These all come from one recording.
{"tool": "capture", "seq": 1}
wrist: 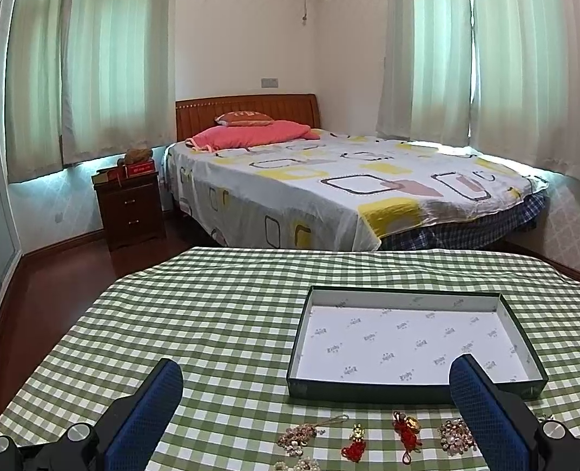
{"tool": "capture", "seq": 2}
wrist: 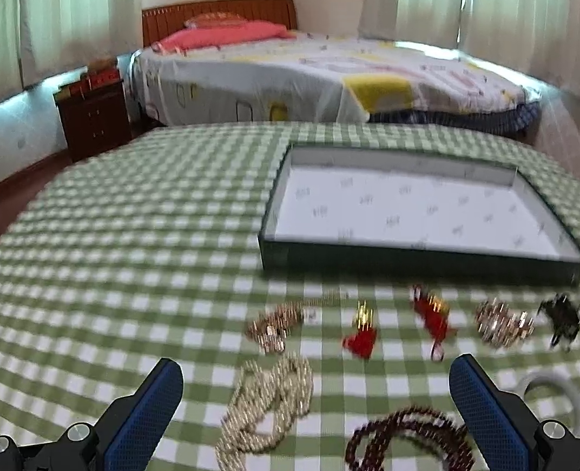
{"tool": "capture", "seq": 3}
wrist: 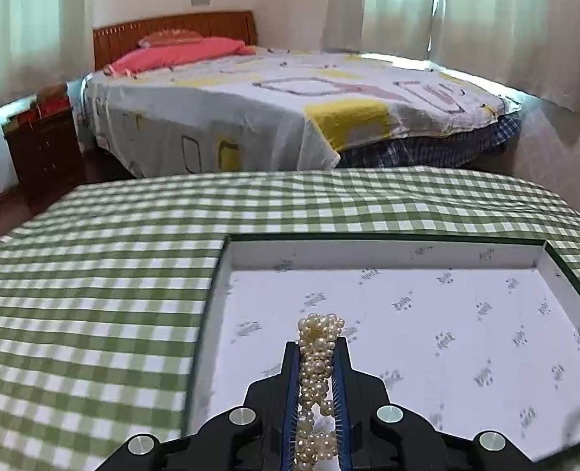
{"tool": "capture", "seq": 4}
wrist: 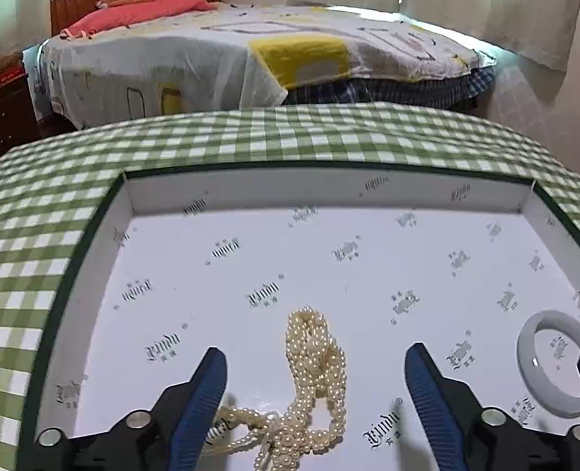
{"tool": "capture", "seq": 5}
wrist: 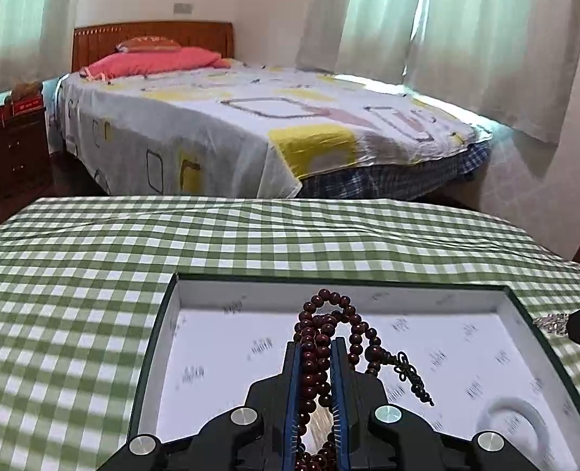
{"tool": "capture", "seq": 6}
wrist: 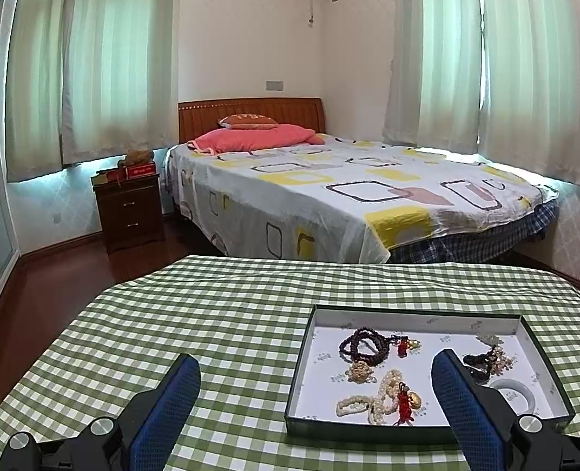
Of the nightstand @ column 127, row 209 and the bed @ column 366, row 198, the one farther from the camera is the nightstand.
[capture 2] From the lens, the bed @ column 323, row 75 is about 0.70 m away.
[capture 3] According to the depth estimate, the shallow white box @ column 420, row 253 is 0.29 m from the camera.
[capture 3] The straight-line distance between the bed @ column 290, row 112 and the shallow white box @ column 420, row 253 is 0.37 m.
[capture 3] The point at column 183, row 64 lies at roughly 1.72 m from the camera.
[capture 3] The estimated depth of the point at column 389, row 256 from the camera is 0.29 m.
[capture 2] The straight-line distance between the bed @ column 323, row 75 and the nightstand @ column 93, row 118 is 1.76 m.
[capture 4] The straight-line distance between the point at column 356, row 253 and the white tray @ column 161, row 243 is 0.12 m.
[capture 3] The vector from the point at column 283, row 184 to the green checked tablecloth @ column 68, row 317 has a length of 0.32 m.
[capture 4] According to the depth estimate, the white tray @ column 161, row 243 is 0.20 m from the camera.
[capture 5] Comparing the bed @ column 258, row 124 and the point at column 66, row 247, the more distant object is the bed @ column 258, row 124.
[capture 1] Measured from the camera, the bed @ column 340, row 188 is 0.99 m away.
